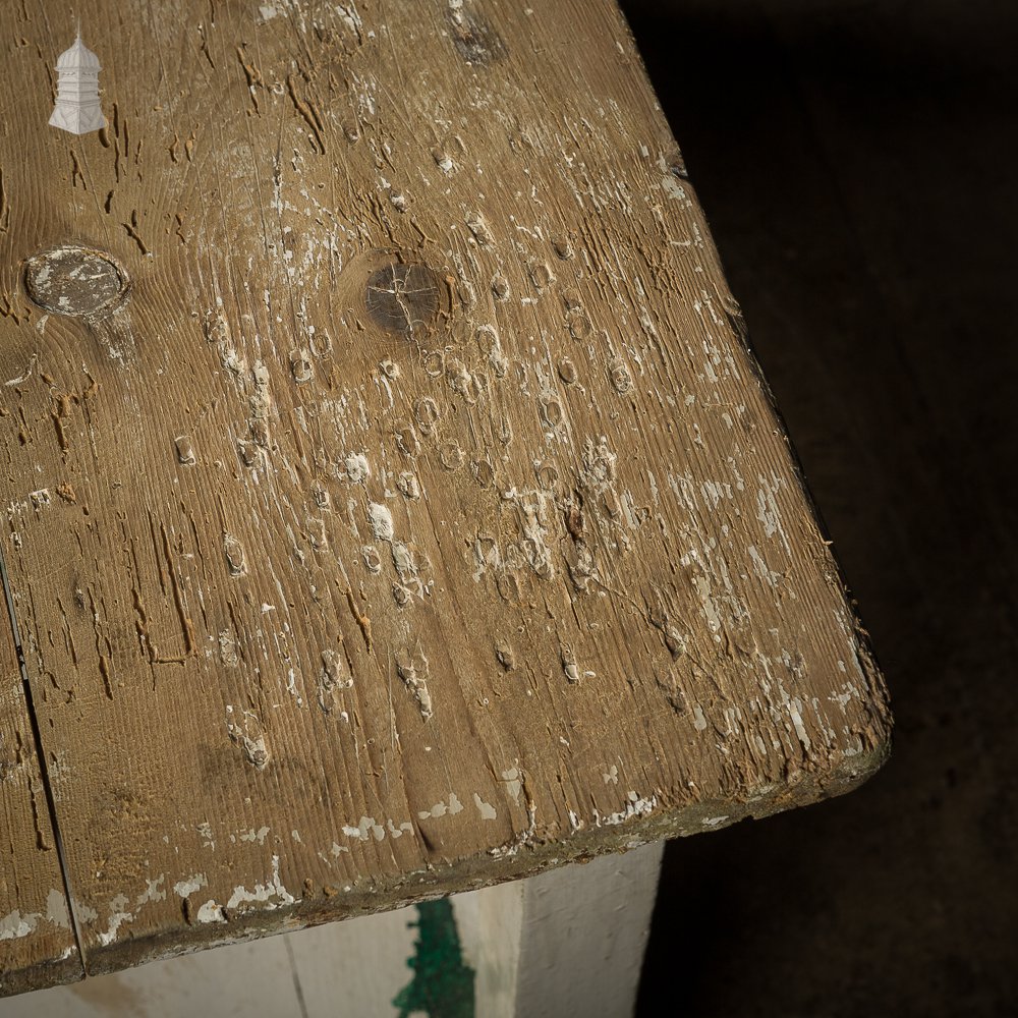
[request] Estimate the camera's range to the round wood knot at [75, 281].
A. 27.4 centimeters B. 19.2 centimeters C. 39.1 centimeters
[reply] C
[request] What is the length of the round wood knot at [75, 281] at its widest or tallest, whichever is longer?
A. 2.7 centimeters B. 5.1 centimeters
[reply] A
